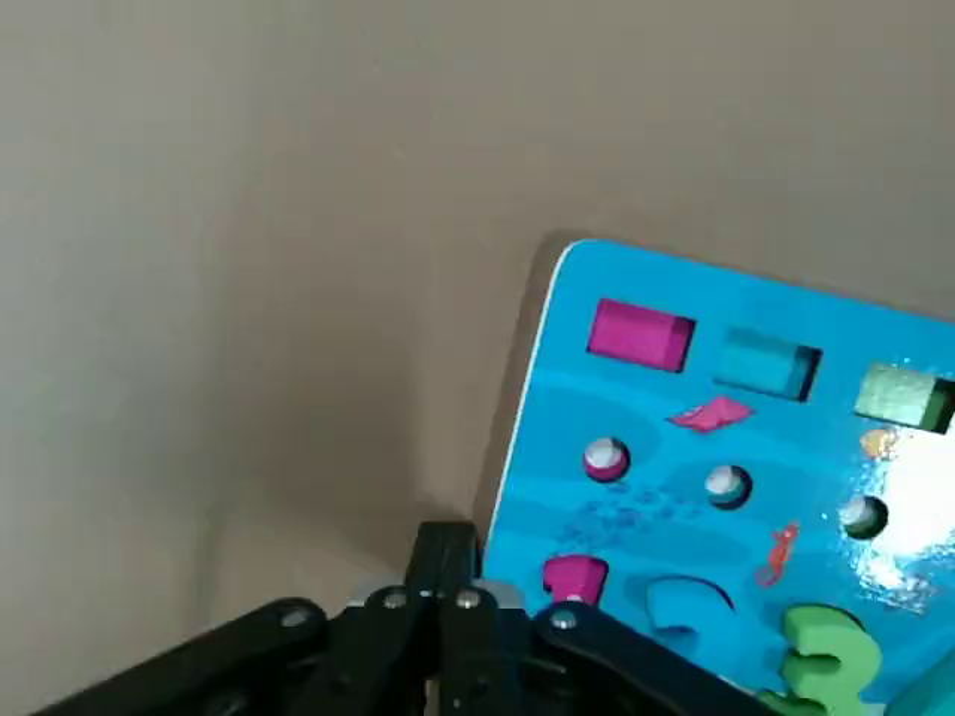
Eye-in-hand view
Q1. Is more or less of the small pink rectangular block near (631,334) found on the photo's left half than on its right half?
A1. Less.

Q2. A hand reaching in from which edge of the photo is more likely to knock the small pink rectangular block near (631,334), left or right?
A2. Right.

